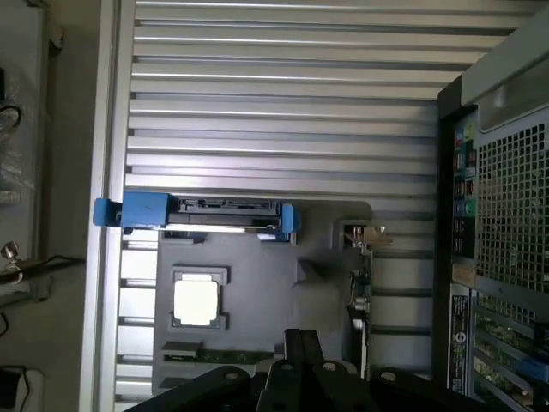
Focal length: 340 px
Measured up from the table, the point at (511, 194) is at 101 mm.
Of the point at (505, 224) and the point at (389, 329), the point at (389, 329) is lower.
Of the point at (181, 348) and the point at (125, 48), the point at (125, 48) is lower.
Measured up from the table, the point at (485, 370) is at 27 mm.
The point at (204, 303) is 24 mm above the table.
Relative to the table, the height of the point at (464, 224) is 41 mm.
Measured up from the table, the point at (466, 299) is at 21 mm.
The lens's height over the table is 355 mm.
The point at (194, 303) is 24 mm above the table.
